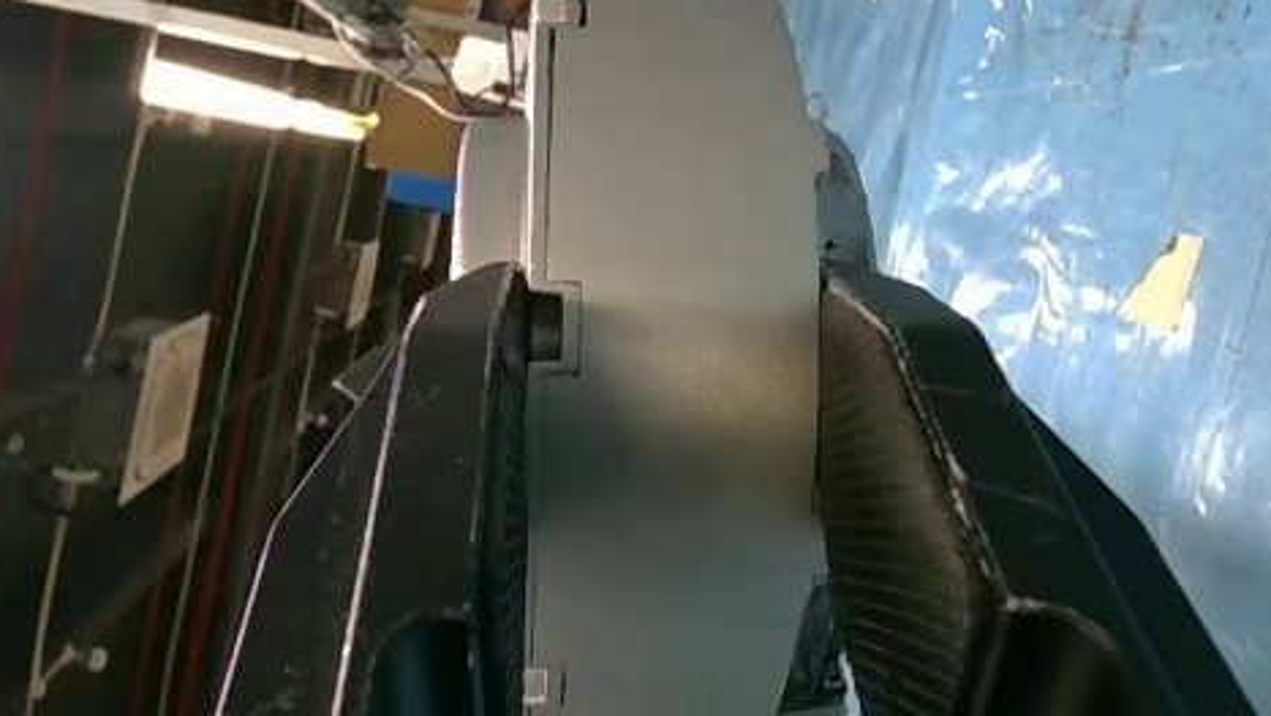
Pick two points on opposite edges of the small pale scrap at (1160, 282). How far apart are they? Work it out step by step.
Physical span ≈ 2.4 cm
Endpoints: (1148, 324), (1175, 236)
Span in pixels = √((1175 − 1148)² + (324 − 236)²) = 92 px
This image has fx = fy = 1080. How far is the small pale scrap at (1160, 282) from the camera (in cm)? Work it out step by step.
Depth = focal length × physical span / span in pixels = 1080 × 2.4 / 92 = 28.2 cm
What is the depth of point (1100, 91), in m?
0.334
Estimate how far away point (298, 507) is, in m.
0.068
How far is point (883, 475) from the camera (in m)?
0.075
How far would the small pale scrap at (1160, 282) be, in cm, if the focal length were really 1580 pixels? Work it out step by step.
Depth = focal length × physical span / span in pixels = 1580 × 2.4 / 92 = 41.2 cm
